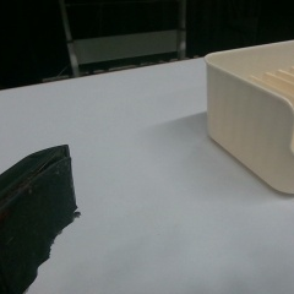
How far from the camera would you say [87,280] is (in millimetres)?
183

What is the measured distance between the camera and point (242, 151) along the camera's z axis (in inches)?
9.90

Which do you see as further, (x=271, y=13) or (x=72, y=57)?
(x=72, y=57)

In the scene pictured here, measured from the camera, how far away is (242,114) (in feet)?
0.750

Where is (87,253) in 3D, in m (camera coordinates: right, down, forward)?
(-0.043, 0.077, 0.200)

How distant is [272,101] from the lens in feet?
0.620

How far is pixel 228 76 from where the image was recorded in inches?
8.83

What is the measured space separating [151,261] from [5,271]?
0.141m

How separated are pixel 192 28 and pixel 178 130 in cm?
174.2

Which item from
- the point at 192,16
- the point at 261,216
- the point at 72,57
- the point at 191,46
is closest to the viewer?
the point at 261,216

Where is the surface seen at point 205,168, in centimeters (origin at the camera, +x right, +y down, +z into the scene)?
(6.0, 2.2, 26.6)

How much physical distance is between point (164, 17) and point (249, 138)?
1793mm

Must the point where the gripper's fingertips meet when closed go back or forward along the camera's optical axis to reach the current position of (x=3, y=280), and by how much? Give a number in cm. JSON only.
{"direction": "back", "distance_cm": 4.8}

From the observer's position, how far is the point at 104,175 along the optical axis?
0.878ft

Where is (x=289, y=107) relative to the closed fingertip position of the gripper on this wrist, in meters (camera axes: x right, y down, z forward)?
(0.077, -0.036, 0.065)

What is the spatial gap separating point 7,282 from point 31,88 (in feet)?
1.426

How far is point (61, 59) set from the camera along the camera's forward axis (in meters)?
1.656

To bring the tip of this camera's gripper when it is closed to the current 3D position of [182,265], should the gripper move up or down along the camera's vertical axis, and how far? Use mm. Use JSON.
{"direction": "down", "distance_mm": 75}

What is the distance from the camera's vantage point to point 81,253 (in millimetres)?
199

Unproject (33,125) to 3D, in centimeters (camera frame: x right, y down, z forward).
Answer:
(-14.1, -2.7, 35.5)

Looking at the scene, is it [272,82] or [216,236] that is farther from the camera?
[272,82]

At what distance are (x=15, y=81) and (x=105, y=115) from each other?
146.4 centimetres

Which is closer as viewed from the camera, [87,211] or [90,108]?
[87,211]

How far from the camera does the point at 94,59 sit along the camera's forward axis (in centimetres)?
183.2

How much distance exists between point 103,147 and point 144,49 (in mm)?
1760

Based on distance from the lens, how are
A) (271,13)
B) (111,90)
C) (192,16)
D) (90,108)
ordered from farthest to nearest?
(192,16) > (271,13) > (111,90) > (90,108)

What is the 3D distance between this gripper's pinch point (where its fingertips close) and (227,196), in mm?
136
